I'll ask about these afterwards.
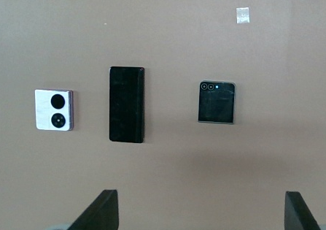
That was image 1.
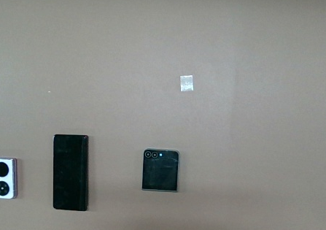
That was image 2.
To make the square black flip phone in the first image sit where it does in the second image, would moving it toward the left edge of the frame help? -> yes
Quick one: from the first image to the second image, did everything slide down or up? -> down
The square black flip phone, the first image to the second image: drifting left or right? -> left
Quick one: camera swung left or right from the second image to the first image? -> left
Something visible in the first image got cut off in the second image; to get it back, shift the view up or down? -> down
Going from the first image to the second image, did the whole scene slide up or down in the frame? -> down
